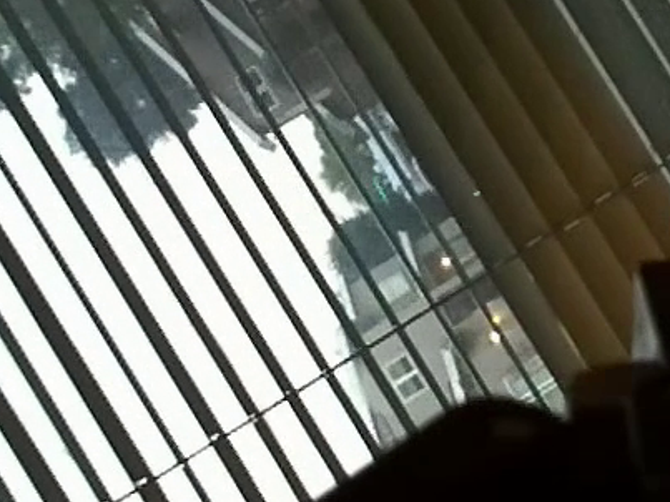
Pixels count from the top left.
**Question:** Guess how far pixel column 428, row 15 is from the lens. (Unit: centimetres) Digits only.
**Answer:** 57.8

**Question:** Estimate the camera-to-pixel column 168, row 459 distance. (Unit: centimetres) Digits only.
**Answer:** 58.2

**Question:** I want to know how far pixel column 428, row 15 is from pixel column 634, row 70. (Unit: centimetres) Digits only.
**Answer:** 10.2

